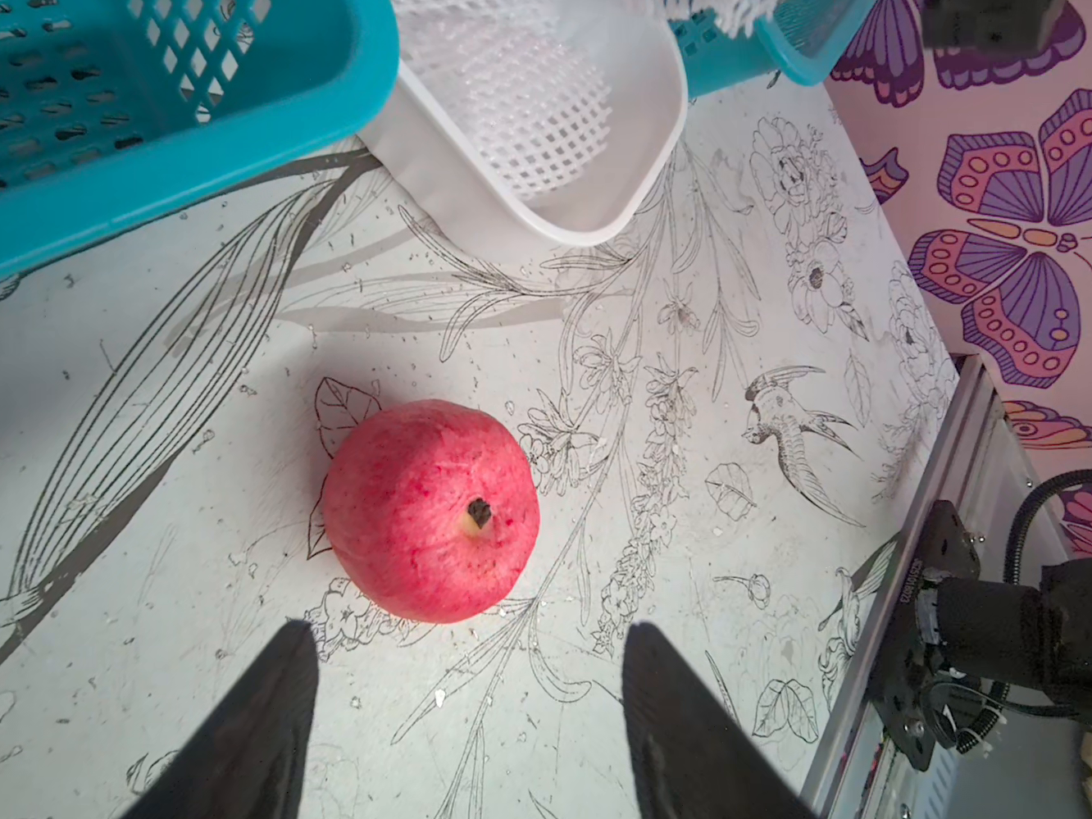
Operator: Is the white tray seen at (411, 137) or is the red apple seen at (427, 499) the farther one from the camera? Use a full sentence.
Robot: Between the white tray seen at (411, 137) and the red apple seen at (427, 499), the one lying at greater depth is the white tray.
